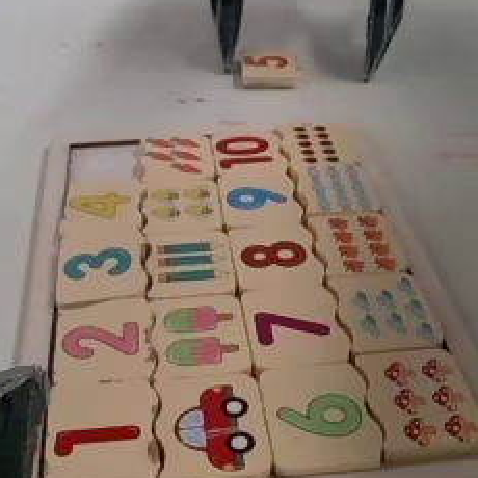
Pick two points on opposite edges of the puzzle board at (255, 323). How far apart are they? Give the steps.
Physical size: about 13.2 cm
Edge pixels: (18, 349), (452, 303)
Apparent size = sqrt((452 - 18)^2 + (349 - 303)^2) = 436 px
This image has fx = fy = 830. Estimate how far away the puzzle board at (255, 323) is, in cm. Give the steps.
Distance from the camera = focal length * physical size / apparent size = 830 * 13.2 / 436 = 25.1 cm
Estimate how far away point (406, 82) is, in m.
0.398
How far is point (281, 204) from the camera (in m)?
0.297
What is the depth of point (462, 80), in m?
0.400
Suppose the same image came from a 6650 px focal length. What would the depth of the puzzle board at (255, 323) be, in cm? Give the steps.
Distance from the camera = focal length * physical size / apparent size = 6650 * 13.2 / 436 = 201.3 cm
